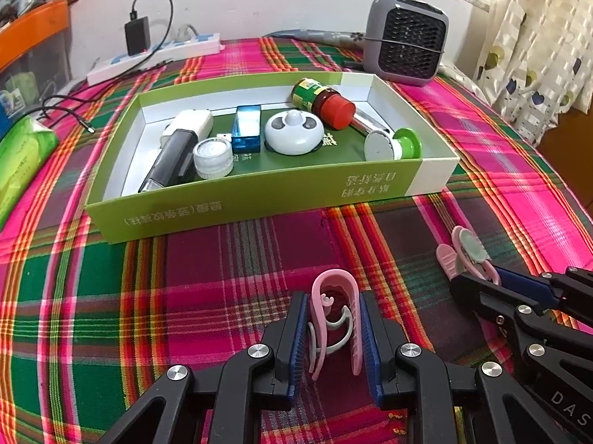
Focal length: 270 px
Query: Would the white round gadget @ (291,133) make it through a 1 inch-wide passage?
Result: No
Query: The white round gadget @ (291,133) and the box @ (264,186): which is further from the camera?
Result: The white round gadget sits farther back.
